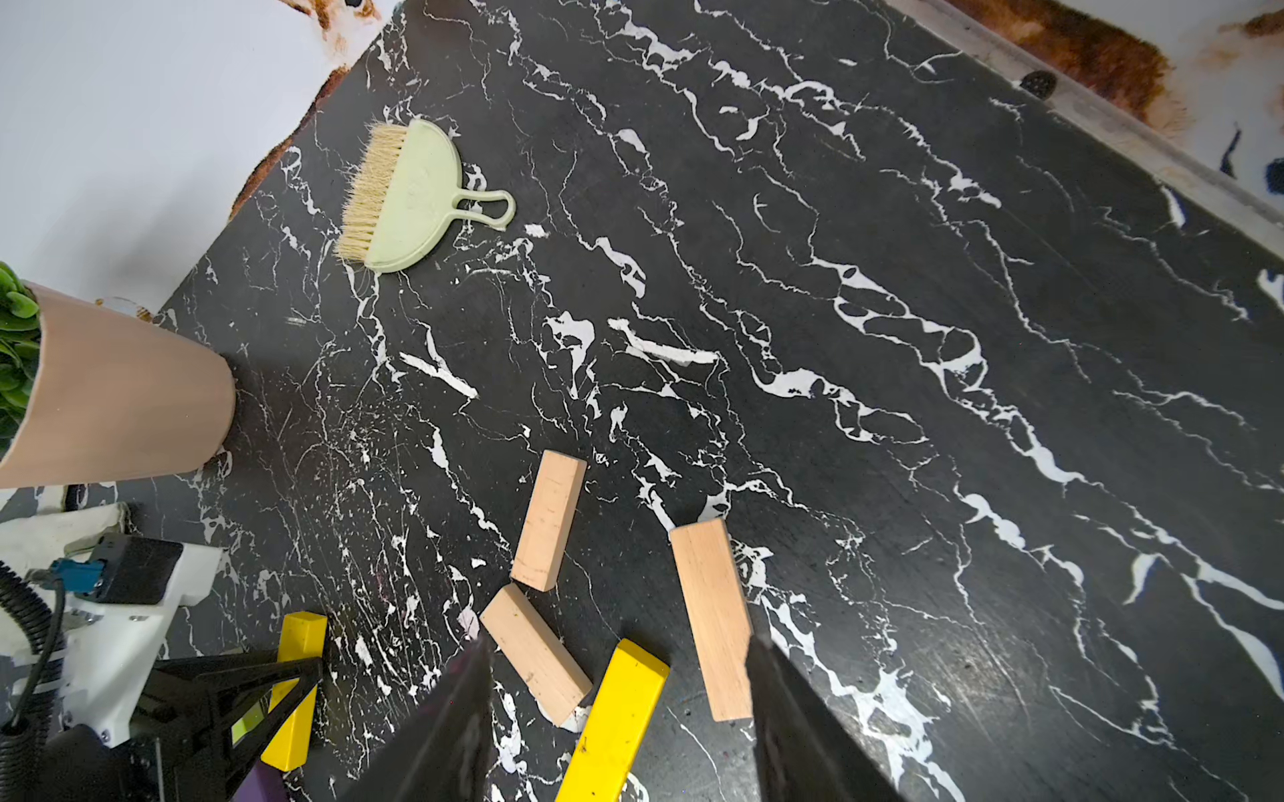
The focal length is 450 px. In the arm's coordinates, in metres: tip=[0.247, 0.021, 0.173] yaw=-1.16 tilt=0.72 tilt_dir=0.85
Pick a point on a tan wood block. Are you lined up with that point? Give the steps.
Tan wood block: pixel (702, 544)
Where the gripper would land if lowered vertically: (727, 563)
Gap right in the picture ≈ -0.013 m
Gap up in the picture ≈ 0.008 m
Picture right, in the arm's axes = (cos(yaw), sin(yaw)) = (cos(-1.16), sin(-1.16)) = (0.399, -0.917)
Picture up, in the arm's axes = (-sin(yaw), cos(yaw)) = (0.917, 0.399)
Move = gap right * picture right + gap up * picture up = -0.013 * (0.399, -0.917) + 0.008 * (0.917, 0.399) = (0.002, 0.015) m
New position = tip + move = (0.247, 0.021) + (0.002, 0.015) = (0.249, 0.036) m
Length of the move = sqrt(0.002^2 + 0.015^2) = 0.015 m
Lined up (within 0.02 m)? 0.015 < 0.02, so yes
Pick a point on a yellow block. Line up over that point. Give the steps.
Yellow block: pixel (635, 678)
Where the gripper would land if lowered vertically: (727, 563)
Gap right in the picture ≈ -0.050 m
Gap up in the picture ≈ -0.058 m
Picture right, in the arm's axes = (cos(yaw), sin(yaw)) = (cos(-1.16), sin(-1.16)) = (0.399, -0.917)
Picture up, in the arm's axes = (-sin(yaw), cos(yaw)) = (0.917, 0.399)
Move = gap right * picture right + gap up * picture up = -0.050 * (0.399, -0.917) + (-0.058) * (0.917, 0.399) = (-0.073, 0.023) m
New position = tip + move = (0.247, 0.021) + (-0.073, 0.023) = (0.174, 0.044) m
Length of the move = sqrt((-0.073)^2 + 0.023^2) = 0.077 m
Lined up before the move (within 0.02 m)? 0.077 >= 0.02, so no
